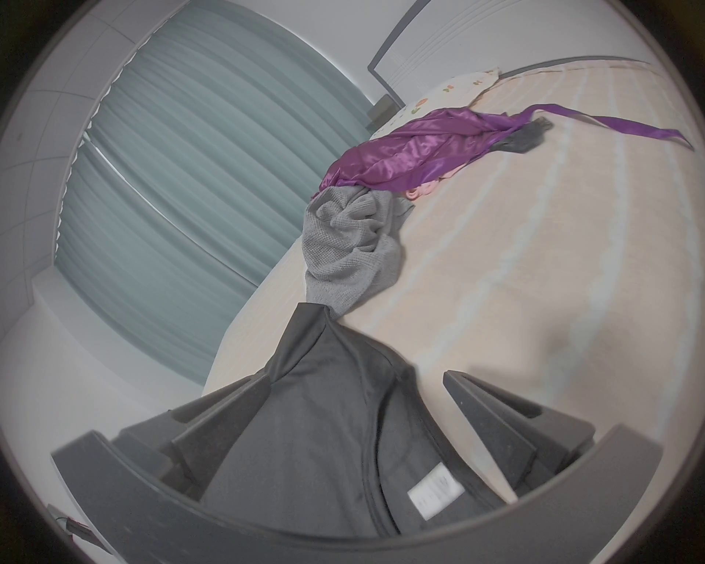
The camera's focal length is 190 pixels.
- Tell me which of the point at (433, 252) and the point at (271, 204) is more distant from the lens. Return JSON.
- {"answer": "point at (271, 204)"}
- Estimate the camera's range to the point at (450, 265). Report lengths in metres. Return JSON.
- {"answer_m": 0.172}
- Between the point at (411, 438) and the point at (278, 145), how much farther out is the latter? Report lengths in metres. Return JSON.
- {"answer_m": 1.015}
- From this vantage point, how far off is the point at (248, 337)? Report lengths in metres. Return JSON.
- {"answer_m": 0.587}
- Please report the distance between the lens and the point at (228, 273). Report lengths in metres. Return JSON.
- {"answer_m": 1.389}
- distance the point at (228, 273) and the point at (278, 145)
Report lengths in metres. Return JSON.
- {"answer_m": 1.059}
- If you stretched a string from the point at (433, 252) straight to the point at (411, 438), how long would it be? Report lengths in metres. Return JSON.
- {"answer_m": 0.176}
